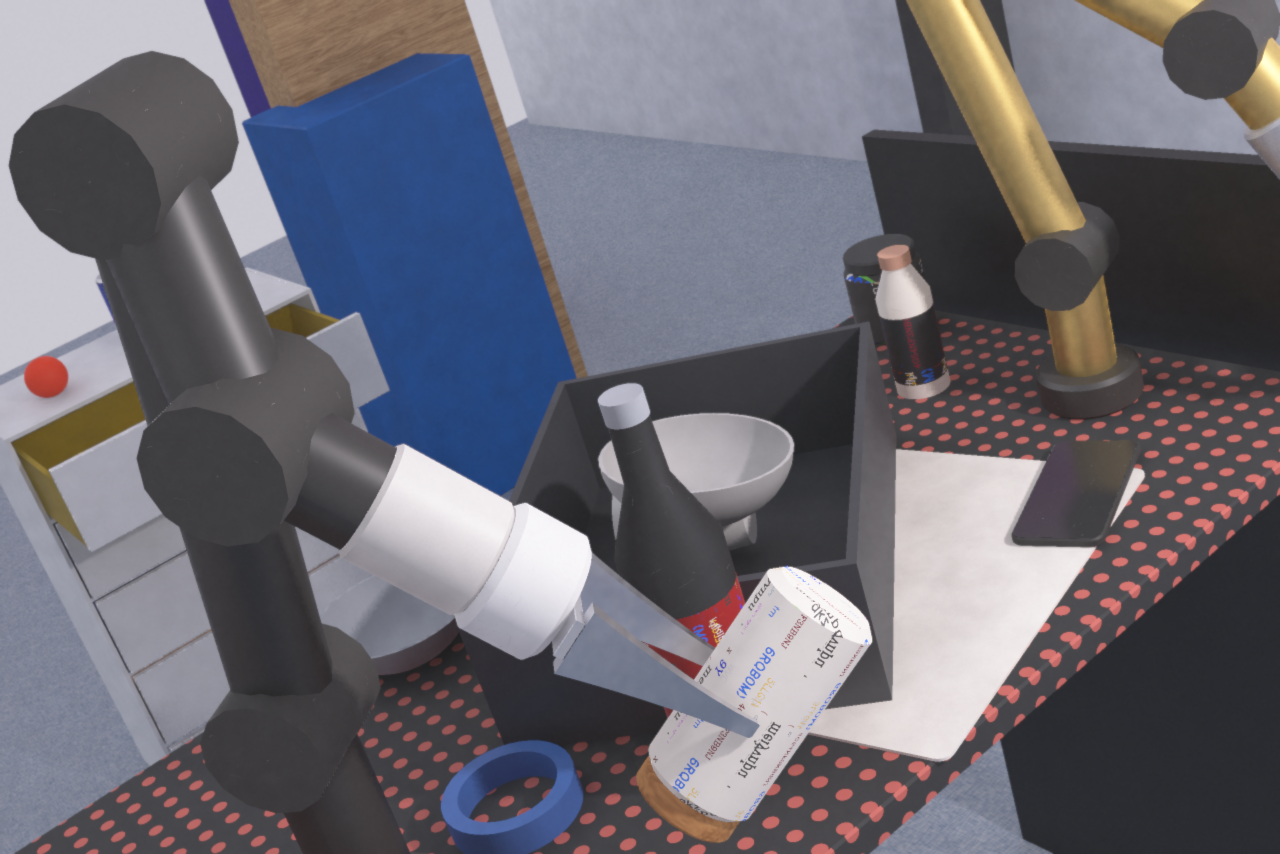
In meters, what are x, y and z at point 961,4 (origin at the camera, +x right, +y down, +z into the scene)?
(0.265, -0.349, 1.343)

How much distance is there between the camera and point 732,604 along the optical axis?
3.579ft

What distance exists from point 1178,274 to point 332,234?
2076 mm

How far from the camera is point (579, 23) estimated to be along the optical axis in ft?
18.708

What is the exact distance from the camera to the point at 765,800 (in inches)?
44.23

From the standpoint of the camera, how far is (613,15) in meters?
5.512

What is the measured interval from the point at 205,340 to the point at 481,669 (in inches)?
18.47

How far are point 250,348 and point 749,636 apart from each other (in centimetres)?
31.0

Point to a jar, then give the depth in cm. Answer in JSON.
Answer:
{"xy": [767, 684], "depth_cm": 89.0}

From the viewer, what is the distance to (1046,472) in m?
1.377

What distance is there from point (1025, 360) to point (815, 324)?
2311mm

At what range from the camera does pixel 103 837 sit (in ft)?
4.296

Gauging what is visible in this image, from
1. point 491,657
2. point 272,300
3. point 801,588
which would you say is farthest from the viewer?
point 272,300

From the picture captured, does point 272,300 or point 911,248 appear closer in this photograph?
point 911,248

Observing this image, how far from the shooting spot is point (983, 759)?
7.770 feet

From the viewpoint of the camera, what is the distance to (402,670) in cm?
138.2

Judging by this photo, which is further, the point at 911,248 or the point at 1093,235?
the point at 911,248

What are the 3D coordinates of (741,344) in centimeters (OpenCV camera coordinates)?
(24.4, -19.8, 391.1)
